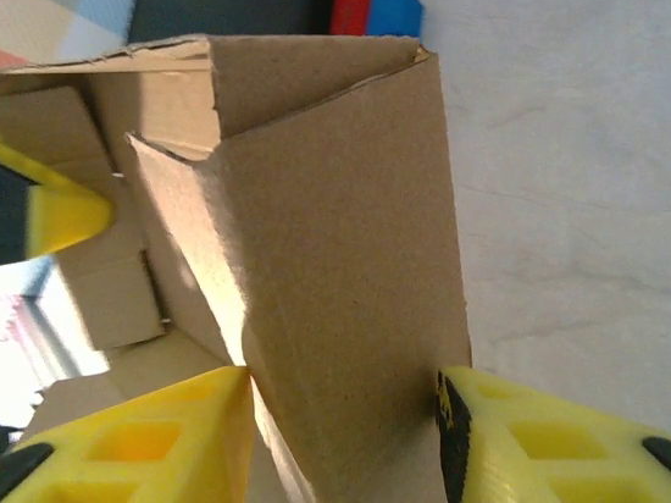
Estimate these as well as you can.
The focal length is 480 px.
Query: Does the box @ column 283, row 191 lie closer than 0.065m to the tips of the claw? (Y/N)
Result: Y
